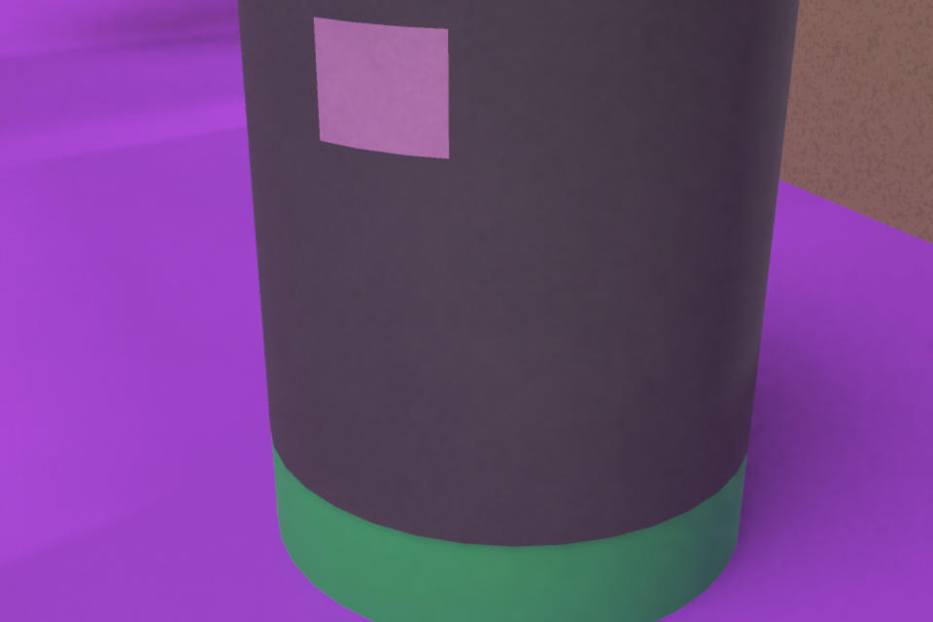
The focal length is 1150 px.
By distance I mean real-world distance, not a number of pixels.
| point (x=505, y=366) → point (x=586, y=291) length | 1.2cm. |
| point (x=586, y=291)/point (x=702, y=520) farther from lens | Point (x=702, y=520). |
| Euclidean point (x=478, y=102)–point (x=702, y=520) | 6.3cm. |
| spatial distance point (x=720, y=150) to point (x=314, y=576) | 7.6cm. |
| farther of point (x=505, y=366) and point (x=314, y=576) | Point (x=314, y=576). |
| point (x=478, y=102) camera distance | 11.4cm. |
